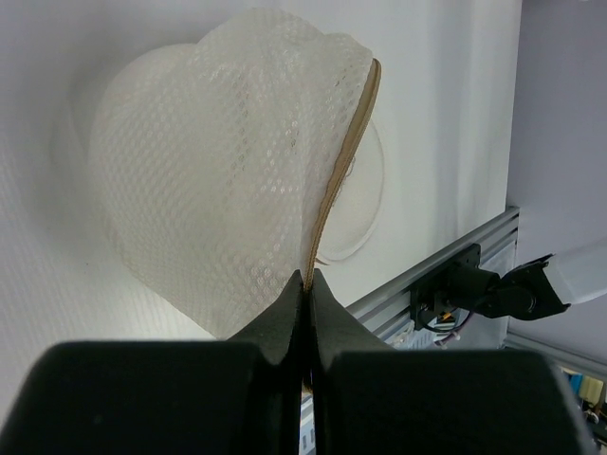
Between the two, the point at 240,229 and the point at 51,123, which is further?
the point at 51,123

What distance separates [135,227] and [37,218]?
0.06m

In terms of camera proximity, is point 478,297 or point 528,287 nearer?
point 528,287

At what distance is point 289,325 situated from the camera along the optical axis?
0.290ft

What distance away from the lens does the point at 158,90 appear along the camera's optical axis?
6.80 inches

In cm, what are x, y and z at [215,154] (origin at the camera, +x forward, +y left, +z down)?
(17.0, 4.3, -3.4)

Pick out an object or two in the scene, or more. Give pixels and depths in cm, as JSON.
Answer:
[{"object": "bag", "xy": [228, 171], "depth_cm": 16.9}]

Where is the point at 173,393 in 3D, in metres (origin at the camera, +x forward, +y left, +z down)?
(0.031, 0.011, 0.014)

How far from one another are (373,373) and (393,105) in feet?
1.32

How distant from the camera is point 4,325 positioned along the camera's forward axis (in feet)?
0.64

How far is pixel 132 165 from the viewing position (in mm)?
176

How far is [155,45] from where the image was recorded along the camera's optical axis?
0.22 m

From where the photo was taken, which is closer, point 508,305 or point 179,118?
point 179,118

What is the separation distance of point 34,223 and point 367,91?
183 mm

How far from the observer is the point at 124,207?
0.610 ft

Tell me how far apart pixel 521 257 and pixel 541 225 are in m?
0.08

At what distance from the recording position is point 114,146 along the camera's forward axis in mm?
177

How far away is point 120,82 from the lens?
0.639 ft
